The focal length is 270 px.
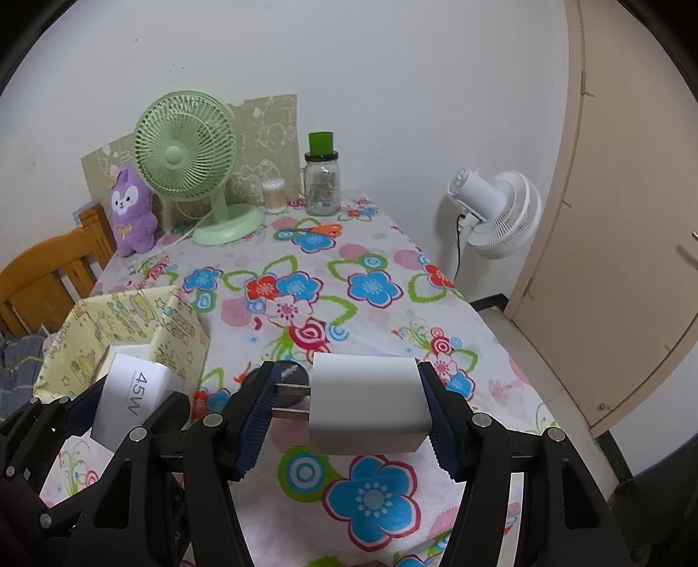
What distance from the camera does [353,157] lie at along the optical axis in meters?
0.641

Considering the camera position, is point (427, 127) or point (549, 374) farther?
point (549, 374)

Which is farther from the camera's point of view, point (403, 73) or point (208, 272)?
point (403, 73)

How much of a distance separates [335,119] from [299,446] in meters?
0.671

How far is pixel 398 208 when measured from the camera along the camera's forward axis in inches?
30.73

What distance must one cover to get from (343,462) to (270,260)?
0.347m

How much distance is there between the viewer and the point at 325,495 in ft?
0.619

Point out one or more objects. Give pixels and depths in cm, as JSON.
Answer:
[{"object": "tablecloth", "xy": [371, 493], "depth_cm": 19.0}, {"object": "box", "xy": [131, 319], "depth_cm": 25.8}, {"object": "plain white charger", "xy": [367, 404], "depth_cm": 9.1}]

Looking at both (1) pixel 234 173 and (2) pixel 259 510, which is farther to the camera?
(1) pixel 234 173

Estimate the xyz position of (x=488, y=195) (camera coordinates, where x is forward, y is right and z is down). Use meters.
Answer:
(0.620, 0.385, -0.282)

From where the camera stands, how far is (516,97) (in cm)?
57.8

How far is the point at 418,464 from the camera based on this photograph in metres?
0.209

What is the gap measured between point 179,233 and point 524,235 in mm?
875

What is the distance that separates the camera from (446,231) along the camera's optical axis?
0.894 m

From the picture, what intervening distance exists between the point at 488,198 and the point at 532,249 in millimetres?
656

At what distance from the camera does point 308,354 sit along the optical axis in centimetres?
30.6

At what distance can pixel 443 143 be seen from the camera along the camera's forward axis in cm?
66.6

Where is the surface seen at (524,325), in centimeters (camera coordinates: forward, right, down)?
(120.3, 94.2, 14.1)
